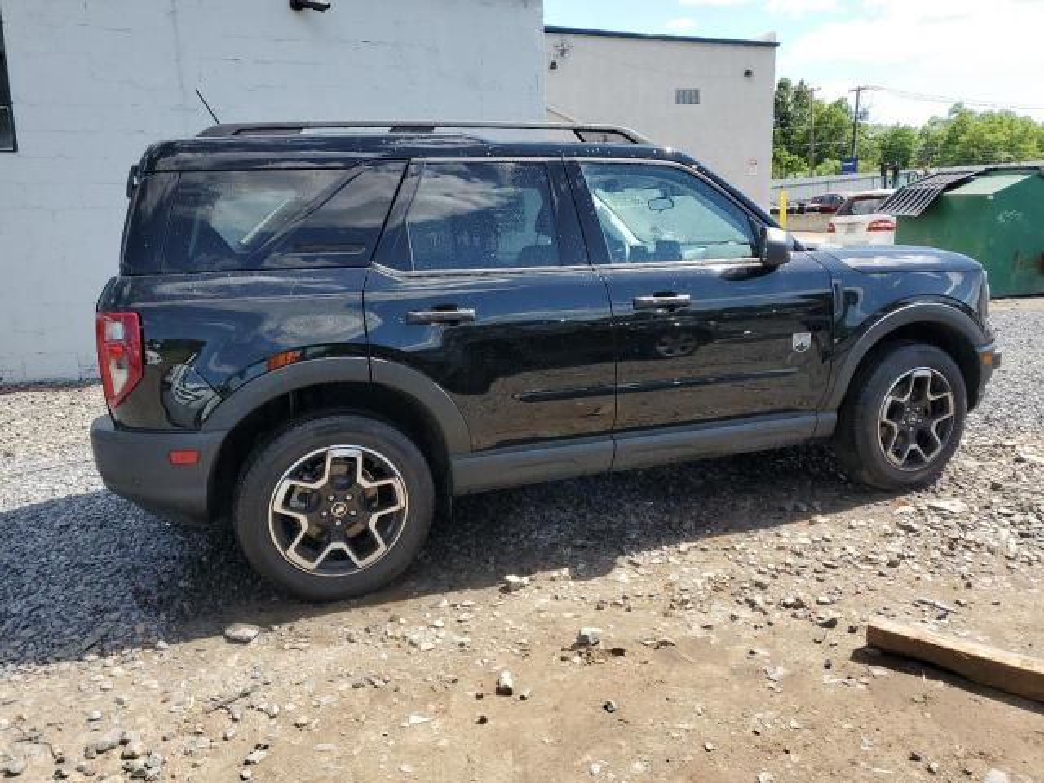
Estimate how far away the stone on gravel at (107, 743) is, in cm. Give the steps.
Edge pixels: (92, 752), (123, 732)
Actual size ≈ 11.8 cm
Apparent size = sqrt((123 - 92)^2 + (752 - 732)^2) = 37 px
Focal length ≈ 860 px
Distance = focal length * actual size / apparent size = 860 * 11.8 / 37 = 274.3 cm
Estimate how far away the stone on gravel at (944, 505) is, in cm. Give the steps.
Edge pixels: (927, 506), (967, 506)
Actual size ≈ 20.3 cm
Apparent size = 967 - 927 = 40 px
Distance = focal length * actual size / apparent size = 860 * 20.3 / 40 = 436.4 cm
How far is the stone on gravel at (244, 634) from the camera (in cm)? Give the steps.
Edge pixels: (223, 632), (258, 634)
Actual size ≈ 13.8 cm
Apparent size = sqrt((258 - 223)^2 + (634 - 632)^2) = 35 px
Distance = focal length * actual size / apparent size = 860 * 13.8 / 35 = 339.1 cm
